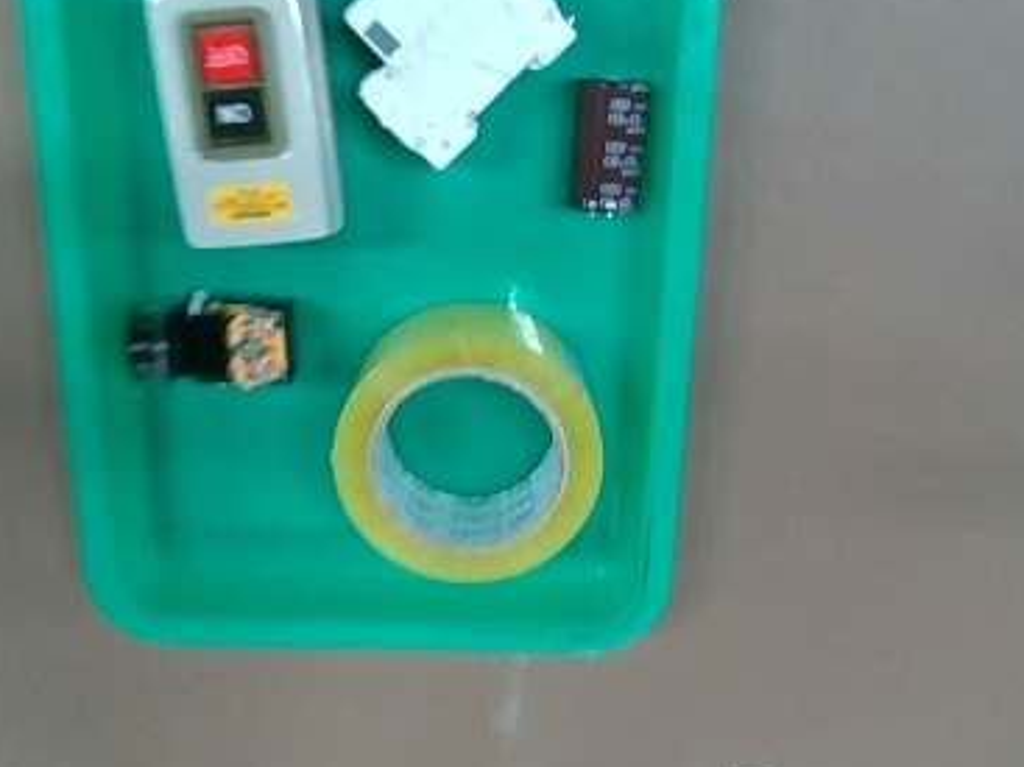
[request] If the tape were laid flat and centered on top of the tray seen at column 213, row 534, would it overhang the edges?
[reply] No
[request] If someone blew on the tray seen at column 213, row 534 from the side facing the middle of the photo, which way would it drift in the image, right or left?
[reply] Left
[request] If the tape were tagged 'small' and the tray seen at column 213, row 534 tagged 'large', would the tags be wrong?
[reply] No
